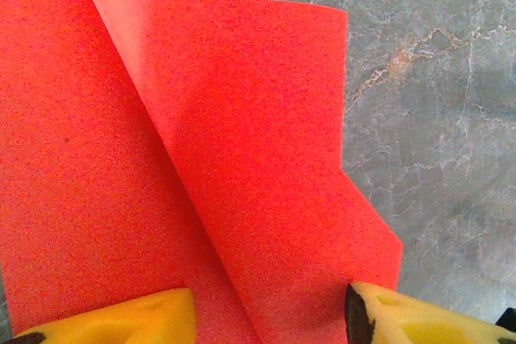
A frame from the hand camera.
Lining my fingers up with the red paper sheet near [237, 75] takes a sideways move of 6 mm left.
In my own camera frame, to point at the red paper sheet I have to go up.
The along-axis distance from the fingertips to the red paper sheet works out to 12 mm.
